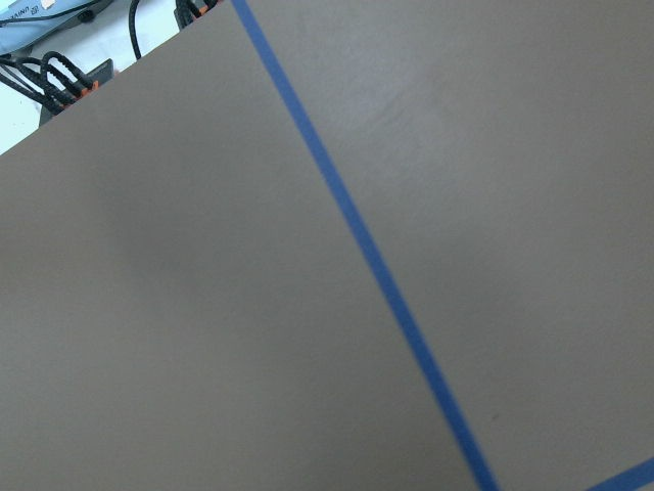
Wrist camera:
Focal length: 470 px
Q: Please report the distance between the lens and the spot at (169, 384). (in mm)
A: 320
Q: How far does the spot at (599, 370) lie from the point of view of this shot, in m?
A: 0.255
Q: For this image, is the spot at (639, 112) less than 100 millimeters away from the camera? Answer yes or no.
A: no
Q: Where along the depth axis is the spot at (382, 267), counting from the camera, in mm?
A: 294
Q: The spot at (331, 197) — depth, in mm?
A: 310
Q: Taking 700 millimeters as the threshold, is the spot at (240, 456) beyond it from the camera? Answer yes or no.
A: no
